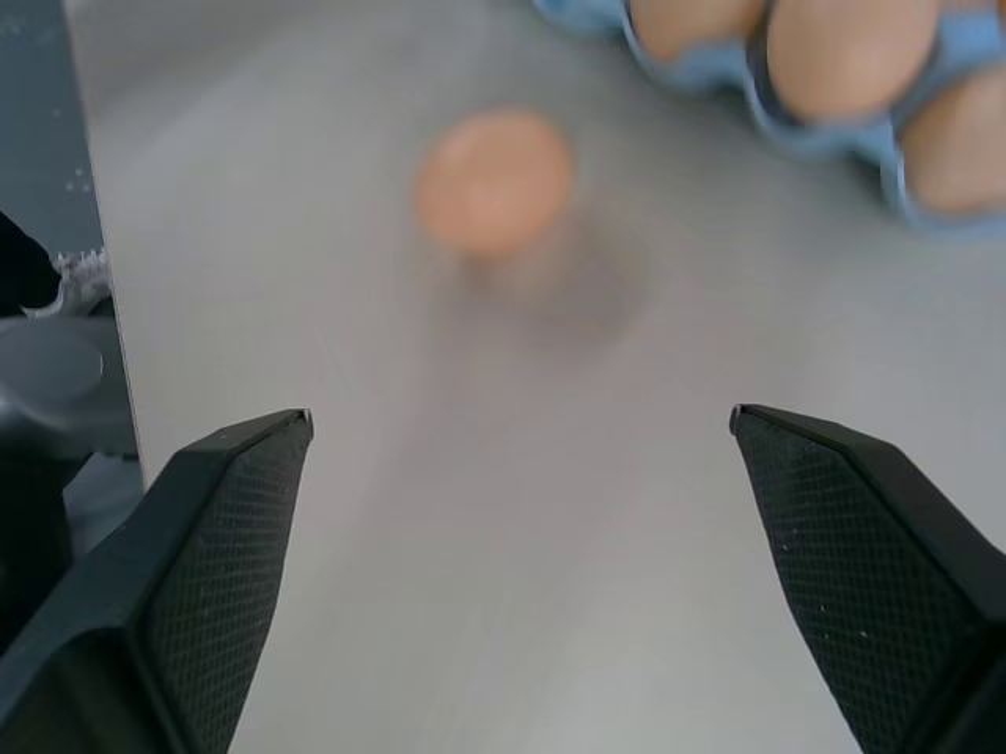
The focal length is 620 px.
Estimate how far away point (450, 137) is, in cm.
19.7
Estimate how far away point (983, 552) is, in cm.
6.0
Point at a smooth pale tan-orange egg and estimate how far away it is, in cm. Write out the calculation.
Position in the image: (494, 184)
Edge pixels: (441, 243), (549, 122)
Span in the image = sqrt((549 - 441)**2 + (243 - 122)**2) = 162 px
Physical span ~ 5.2 cm
Depth = focal length * physical span / span in the image = 620 * 5.2 / 162 = 19.9 cm
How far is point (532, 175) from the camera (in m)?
0.195
